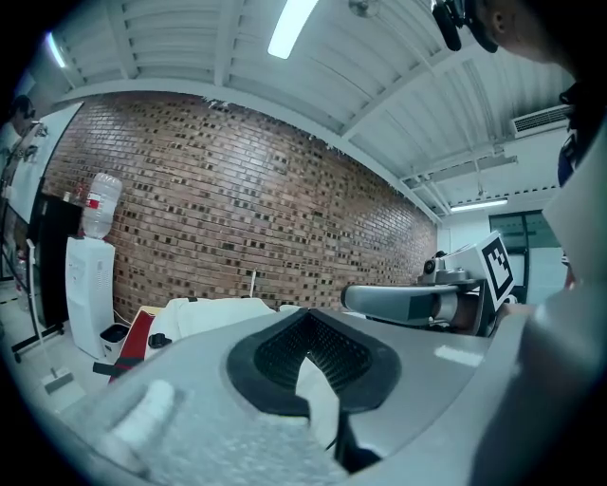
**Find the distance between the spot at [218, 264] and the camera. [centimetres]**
100.9 cm.

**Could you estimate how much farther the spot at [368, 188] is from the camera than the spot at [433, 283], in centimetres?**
164.2 cm.

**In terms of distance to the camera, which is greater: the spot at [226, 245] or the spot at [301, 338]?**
The spot at [226, 245].

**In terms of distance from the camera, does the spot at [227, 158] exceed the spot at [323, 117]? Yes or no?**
No.

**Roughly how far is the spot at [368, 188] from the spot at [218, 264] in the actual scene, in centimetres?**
190.8 cm.

